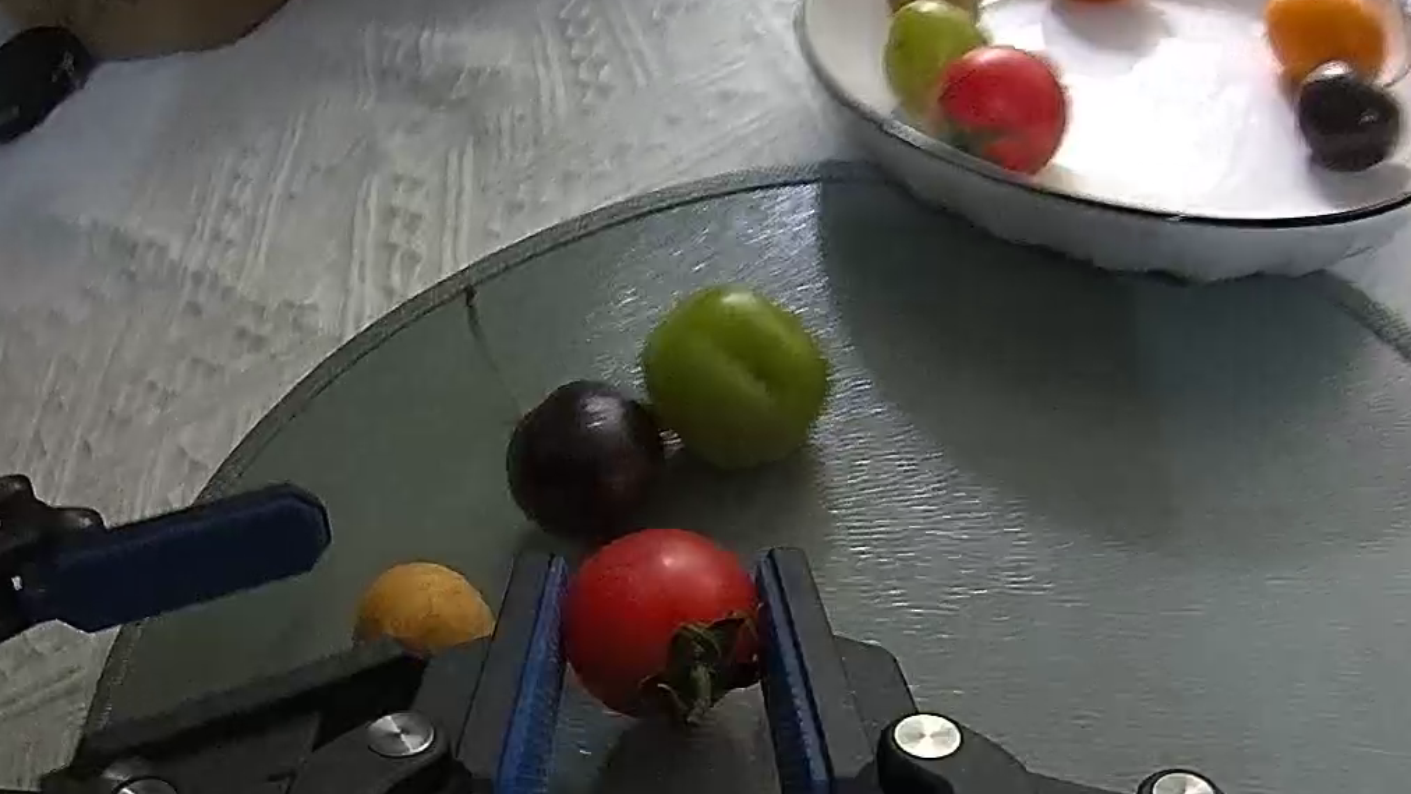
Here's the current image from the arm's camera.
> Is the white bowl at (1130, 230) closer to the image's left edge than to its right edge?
No.
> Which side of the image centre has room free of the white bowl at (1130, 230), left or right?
Left.
